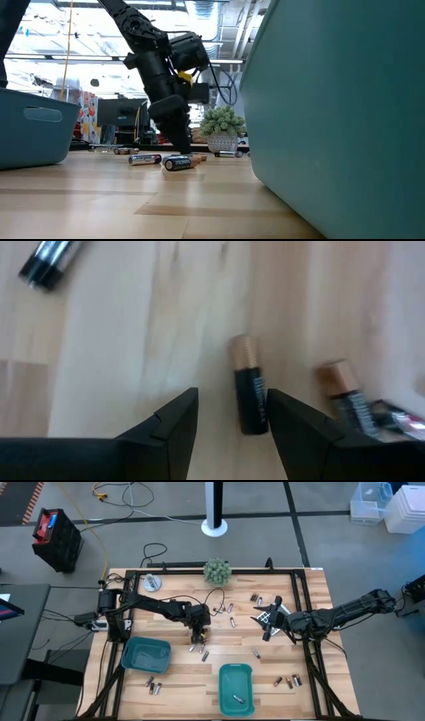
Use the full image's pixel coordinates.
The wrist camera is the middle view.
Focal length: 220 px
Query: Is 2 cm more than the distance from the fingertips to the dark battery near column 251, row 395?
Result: Yep
